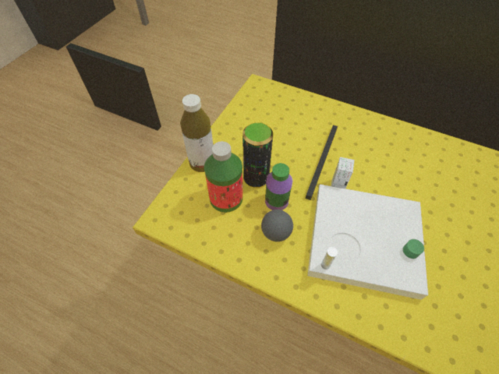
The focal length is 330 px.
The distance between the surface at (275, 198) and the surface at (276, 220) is 5.4 cm.
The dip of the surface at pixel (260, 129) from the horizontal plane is 0°.
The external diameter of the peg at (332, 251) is 1.5 cm.
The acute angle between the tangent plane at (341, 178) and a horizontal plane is 90°.
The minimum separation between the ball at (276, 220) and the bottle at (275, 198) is 1.8 cm.
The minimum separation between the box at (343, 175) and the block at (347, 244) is 0.6 cm.
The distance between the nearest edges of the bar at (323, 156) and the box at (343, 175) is 2.5 cm.
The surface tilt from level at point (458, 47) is 90°.
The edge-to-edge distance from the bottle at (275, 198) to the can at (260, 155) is 1.8 cm.
